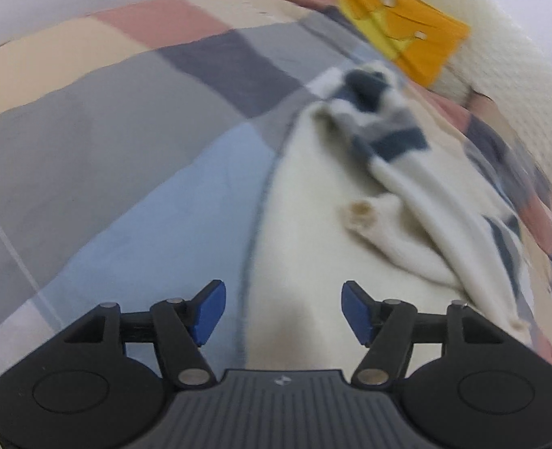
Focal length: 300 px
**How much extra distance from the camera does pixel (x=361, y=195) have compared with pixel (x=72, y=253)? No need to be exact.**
0.16 m

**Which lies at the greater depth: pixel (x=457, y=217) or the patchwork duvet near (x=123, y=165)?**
pixel (x=457, y=217)

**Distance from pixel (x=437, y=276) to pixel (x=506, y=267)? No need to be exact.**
0.23 m

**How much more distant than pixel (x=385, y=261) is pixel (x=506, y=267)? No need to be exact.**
0.11 m

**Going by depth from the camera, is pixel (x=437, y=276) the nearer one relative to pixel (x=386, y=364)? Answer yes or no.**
no

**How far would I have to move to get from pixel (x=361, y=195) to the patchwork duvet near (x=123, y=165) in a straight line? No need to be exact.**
0.25 m

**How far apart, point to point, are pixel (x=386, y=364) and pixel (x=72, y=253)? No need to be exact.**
0.19 m

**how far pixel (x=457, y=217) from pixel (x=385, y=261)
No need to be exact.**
0.14 m

